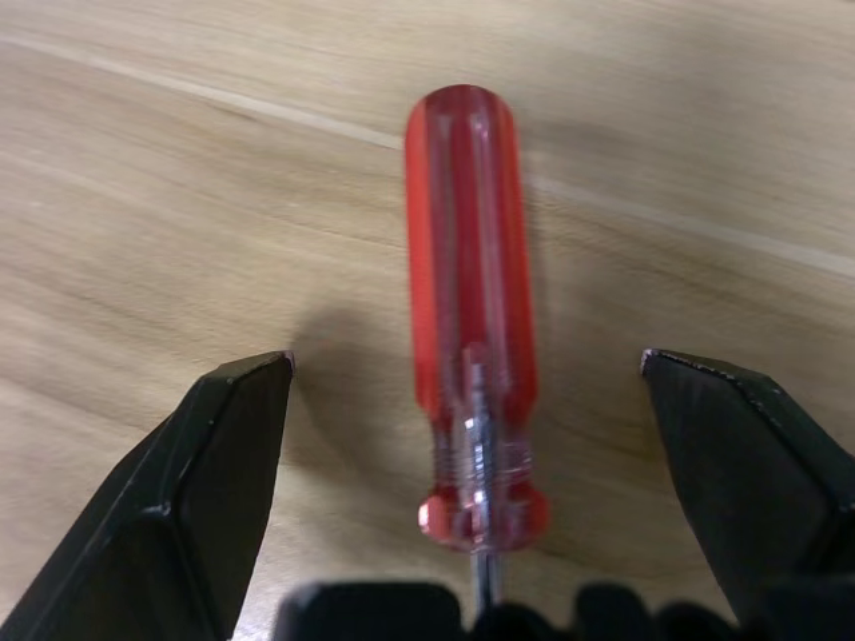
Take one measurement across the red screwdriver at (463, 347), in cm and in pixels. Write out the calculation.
Physical span ≈ 2.1 cm
Edge pixels: (415, 349), (534, 345)
Span in pixels = √((534 − 415)² + (349 − 345)²) = 119 px
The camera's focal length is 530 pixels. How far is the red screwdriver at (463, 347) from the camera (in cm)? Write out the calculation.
Depth = focal length × physical span ÷ span in pixels = 530 × 2.1 ÷ 119 = 9.4 cm
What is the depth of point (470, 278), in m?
0.09
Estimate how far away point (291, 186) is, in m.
0.12
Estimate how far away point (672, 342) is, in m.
0.11
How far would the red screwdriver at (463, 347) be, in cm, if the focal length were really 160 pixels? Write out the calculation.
Depth = focal length × physical span ÷ span in pixels = 160 × 2.1 ÷ 119 = 2.8 cm
